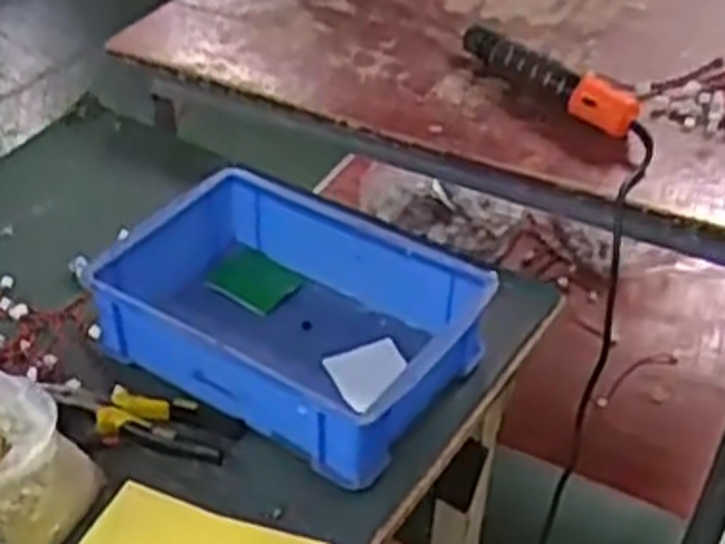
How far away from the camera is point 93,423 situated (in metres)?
0.861

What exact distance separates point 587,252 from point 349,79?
0.658 m

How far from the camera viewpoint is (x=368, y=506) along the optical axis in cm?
82.8

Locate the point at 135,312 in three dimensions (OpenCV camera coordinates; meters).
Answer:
(-0.181, 0.032, 0.848)

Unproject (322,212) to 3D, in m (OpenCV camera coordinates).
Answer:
(-0.037, -0.053, 0.966)

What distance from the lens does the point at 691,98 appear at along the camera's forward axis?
117.6 centimetres

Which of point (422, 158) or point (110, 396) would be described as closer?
point (110, 396)

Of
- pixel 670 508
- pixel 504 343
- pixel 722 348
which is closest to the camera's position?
pixel 504 343

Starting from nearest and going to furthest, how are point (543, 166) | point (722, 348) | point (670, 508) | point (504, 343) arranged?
1. point (504, 343)
2. point (543, 166)
3. point (670, 508)
4. point (722, 348)

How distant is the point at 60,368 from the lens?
905 millimetres

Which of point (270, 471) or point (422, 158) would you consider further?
point (422, 158)

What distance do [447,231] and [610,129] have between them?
560 millimetres

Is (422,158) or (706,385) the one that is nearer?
(422,158)

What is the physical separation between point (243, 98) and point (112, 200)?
0.579 feet

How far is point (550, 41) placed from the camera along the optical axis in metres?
1.221

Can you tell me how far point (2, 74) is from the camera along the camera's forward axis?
2.644 metres

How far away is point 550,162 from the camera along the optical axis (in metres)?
1.064

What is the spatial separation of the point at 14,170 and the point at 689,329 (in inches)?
38.35

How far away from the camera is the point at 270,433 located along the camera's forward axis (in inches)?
33.55

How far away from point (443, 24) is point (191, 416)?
2.012 ft

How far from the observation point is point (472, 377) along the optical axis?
921 millimetres

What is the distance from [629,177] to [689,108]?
164mm

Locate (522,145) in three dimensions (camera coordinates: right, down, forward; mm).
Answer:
(159, -127, 1093)
